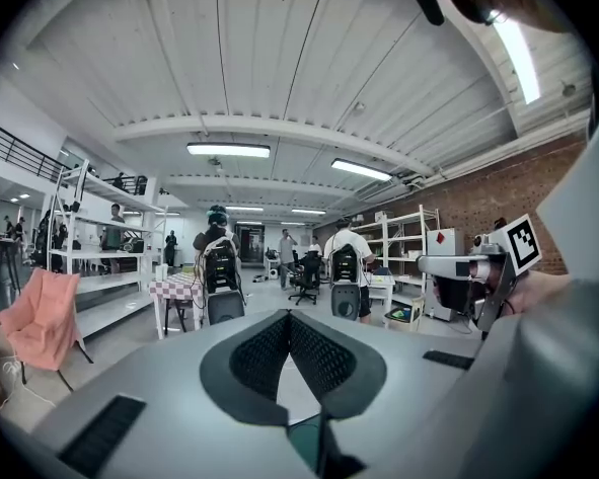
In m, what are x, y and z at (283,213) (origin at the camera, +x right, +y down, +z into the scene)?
(-0.531, -0.867, 4.941)

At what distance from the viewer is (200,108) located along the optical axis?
1312 millimetres

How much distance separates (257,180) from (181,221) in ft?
10.068

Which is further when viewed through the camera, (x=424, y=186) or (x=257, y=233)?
(x=257, y=233)

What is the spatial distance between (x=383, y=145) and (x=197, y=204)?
520.2 cm

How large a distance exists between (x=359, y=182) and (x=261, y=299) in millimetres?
3722

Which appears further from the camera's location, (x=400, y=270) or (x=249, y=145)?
(x=400, y=270)

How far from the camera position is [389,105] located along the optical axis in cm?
133.4

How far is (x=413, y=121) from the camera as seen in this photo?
1484mm

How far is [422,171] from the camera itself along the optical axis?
2.432 m

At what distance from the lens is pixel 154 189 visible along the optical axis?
2364 mm

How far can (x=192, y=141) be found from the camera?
1.867 meters

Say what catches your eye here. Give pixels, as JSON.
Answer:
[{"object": "container", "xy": [302, 447]}]

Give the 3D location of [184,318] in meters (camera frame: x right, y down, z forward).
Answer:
(-1.825, 1.302, 1.947)

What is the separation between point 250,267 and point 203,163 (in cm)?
355.0

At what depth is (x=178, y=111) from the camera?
125.1 centimetres

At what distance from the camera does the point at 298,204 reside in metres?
4.954

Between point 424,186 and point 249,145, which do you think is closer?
point 249,145
